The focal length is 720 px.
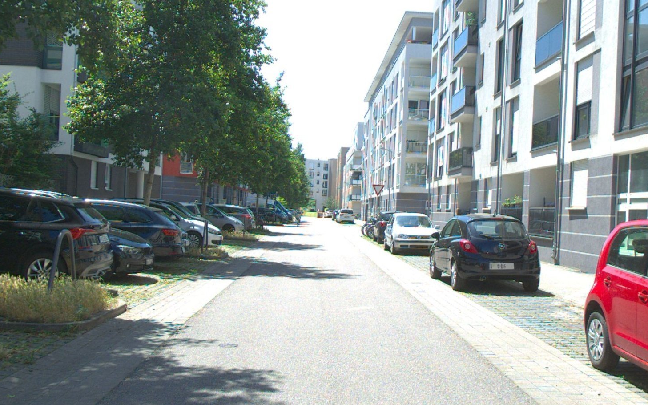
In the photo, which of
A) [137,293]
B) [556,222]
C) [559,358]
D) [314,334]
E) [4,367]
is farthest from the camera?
[556,222]

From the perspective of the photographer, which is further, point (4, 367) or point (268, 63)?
point (268, 63)

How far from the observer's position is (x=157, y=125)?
20355mm

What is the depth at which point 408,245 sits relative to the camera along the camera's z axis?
25.1 m

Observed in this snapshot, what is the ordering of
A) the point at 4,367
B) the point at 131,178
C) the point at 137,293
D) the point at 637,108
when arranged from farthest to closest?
the point at 131,178, the point at 637,108, the point at 137,293, the point at 4,367

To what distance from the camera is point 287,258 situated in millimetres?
22059

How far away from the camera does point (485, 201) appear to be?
32.2 meters

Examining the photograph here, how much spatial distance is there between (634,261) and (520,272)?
23.1ft

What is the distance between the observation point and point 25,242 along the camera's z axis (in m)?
11.1

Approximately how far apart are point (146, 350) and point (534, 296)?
8.09 metres

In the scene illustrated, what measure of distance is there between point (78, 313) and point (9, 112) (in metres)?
19.2

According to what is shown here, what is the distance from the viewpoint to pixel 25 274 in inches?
434

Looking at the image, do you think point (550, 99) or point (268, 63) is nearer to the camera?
point (550, 99)

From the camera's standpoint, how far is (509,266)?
13755 mm

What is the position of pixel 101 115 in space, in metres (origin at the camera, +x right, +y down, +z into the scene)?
(-6.04, -2.26, 19.58)

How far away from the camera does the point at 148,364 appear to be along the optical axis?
689 cm

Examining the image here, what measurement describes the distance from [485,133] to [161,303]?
23705mm

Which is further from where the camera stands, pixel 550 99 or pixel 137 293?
pixel 550 99

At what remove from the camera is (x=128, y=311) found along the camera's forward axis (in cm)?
1010

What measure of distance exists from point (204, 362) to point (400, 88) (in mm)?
61713

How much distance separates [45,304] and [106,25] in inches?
174

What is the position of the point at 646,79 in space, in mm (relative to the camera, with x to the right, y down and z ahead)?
(8352, -3028, 18473)

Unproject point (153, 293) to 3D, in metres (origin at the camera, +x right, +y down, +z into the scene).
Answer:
(-2.92, 1.48, 12.37)
